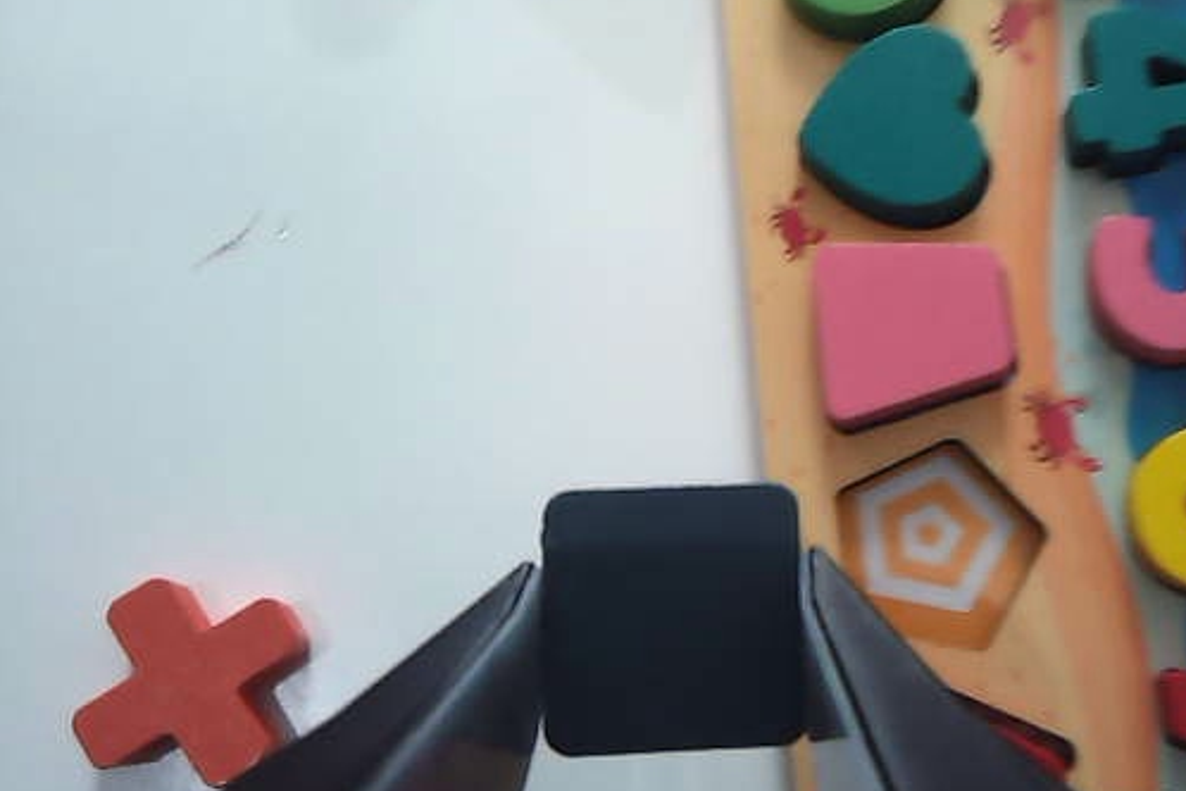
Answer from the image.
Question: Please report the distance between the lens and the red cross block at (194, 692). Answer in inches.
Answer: ~7.1 in

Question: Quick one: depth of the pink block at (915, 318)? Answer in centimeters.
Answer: ~20.5 cm

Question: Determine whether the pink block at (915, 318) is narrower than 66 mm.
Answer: yep

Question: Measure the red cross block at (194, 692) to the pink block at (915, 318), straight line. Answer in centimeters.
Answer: ~14.1 cm

